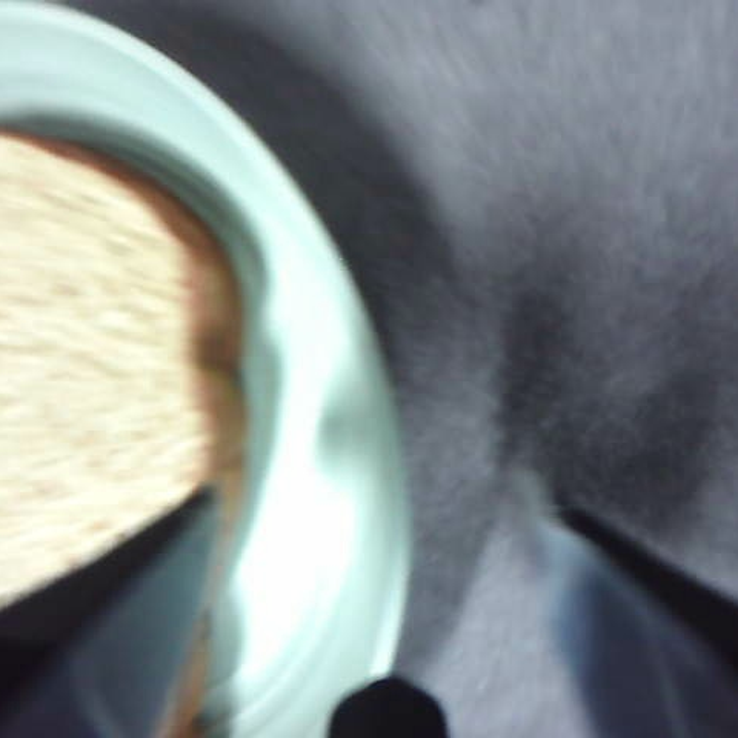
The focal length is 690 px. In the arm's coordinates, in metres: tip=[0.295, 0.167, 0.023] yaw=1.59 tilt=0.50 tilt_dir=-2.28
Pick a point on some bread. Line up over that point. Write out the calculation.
Bread: at (28, 355)
Spot straight below the gripper: (391, 491)
Gap right in the picture ~ -0.081 m
Gap up in the picture ~ 0.027 m
Picture right, in the arm's axes = (cos(yaw), sin(yaw)) = (cos(1.59), sin(1.59)) = (-0.019, 1.000)
Picture up, in the arm's axes = (-sin(yaw), cos(yaw)) = (-1.000, -0.019)
Move = gap right * picture right + gap up * picture up = -0.081 * (-0.019, 1.000) + 0.027 * (-1.000, -0.019) = (-0.025, -0.082) m
New position = tip + move = (0.295, 0.167) + (-0.025, -0.082) = (0.270, 0.085) m
Distance to move = sqrt((-0.025)**2 + (-0.082)**2) = 0.086 m
Lined up before moving (within 0.02 m)? 0.086 >= 0.02, so no
